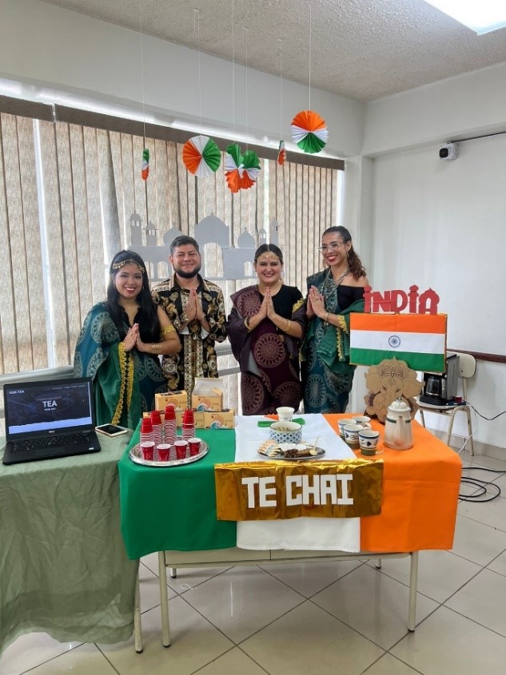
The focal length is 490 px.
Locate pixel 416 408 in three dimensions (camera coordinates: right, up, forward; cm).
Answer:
(69, -30, 208)

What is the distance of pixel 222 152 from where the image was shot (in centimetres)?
362

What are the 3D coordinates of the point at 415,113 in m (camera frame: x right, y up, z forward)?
(1.32, 1.82, 3.98)

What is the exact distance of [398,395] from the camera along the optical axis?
2098 mm

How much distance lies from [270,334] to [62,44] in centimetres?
197

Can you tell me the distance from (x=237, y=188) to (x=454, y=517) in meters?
1.90

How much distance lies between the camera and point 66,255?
302 cm

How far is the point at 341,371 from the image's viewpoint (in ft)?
9.36

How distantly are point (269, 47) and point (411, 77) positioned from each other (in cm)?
121

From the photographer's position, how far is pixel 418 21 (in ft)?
9.22

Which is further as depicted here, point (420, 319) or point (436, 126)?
point (436, 126)

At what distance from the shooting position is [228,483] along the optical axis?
173 centimetres

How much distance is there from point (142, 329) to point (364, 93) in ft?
9.46

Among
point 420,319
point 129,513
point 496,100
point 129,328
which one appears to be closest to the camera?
point 129,513

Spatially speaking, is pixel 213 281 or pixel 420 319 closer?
pixel 420 319

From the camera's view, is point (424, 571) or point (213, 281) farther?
point (213, 281)

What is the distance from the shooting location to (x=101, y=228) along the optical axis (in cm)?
314

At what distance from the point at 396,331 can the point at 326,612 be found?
1.24 meters

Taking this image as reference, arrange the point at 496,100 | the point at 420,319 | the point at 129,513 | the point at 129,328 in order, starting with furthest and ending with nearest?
the point at 496,100 > the point at 129,328 > the point at 420,319 > the point at 129,513

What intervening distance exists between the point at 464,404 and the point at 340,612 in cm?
207

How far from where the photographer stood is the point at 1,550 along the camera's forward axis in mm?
1719

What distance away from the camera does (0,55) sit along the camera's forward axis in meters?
2.51

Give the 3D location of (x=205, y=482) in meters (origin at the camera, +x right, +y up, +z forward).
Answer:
(-0.17, -0.51, 1.74)
